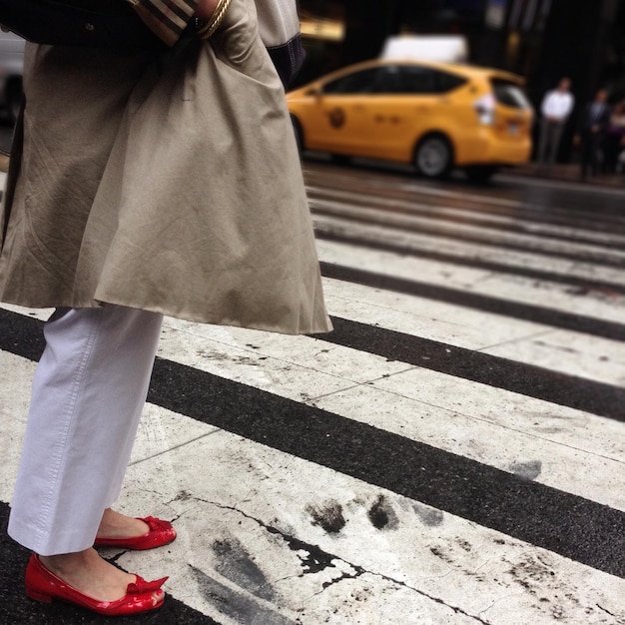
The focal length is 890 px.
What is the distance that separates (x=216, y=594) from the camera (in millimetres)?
2014

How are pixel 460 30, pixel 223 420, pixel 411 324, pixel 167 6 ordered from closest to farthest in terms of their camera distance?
pixel 167 6 < pixel 223 420 < pixel 411 324 < pixel 460 30

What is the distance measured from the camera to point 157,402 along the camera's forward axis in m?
2.93

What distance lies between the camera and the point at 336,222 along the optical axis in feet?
24.0

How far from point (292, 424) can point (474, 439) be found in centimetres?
61

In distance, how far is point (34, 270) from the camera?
68.9 inches

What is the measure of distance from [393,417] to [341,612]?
111 centimetres

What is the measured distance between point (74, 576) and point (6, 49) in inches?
79.8

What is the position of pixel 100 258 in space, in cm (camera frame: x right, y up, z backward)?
(-40, 10, -168)

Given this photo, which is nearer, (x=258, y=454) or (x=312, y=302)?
(x=312, y=302)

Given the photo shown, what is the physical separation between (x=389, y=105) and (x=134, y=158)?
12.1 metres

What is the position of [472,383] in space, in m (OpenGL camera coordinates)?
(0.61, -0.27, -3.36)

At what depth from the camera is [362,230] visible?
7.09m

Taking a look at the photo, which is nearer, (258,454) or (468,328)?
(258,454)

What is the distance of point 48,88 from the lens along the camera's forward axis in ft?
5.57

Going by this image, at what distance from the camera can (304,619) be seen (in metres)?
1.94

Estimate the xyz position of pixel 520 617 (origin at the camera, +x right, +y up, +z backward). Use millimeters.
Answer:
(471, -691, -2014)

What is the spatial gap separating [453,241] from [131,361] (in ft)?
18.4

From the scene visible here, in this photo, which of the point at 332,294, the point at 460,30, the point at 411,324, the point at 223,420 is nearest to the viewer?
the point at 332,294

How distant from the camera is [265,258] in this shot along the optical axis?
1669mm

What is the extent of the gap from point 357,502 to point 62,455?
946 millimetres

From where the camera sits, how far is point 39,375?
1808mm
